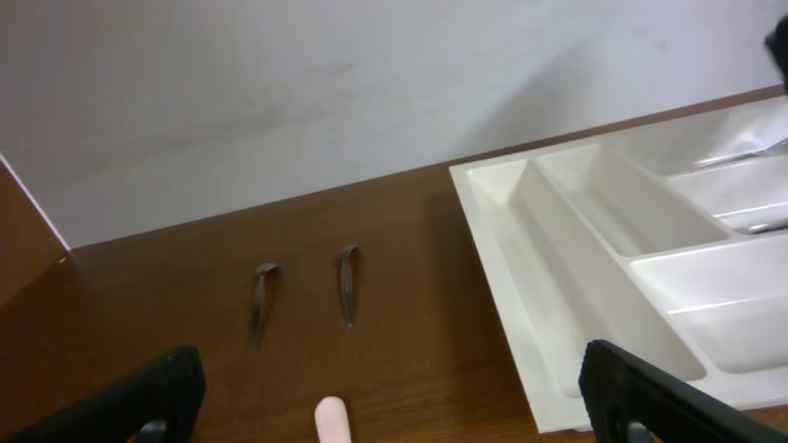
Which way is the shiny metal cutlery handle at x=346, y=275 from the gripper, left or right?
left
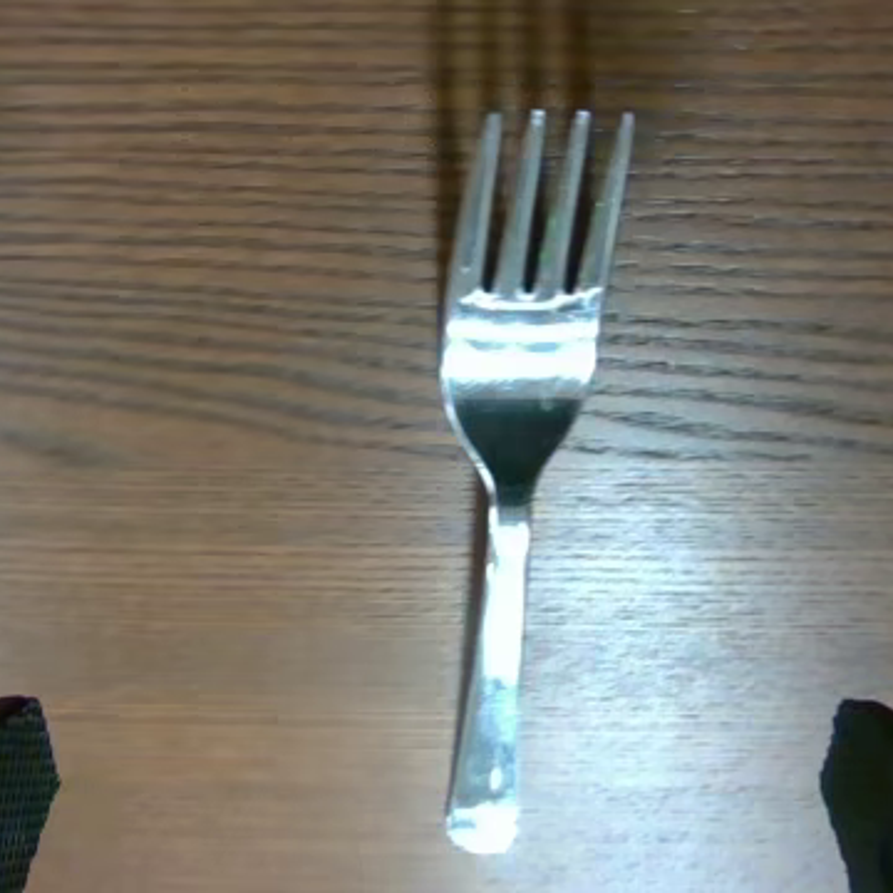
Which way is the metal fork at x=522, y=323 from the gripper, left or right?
right
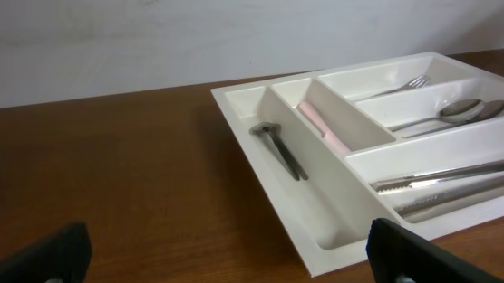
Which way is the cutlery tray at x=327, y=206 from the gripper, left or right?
right
